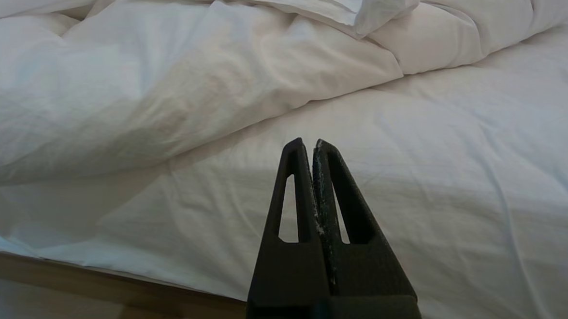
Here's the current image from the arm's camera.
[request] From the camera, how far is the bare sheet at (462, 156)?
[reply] Maybe 336 mm.
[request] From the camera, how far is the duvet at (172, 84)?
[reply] Maybe 317 mm.
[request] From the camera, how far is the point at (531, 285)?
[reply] Maybe 314 mm.
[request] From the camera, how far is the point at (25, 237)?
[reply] Maybe 511 mm.
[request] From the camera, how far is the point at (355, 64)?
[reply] Maybe 394 mm.
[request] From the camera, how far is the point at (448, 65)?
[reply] Maybe 473 mm.
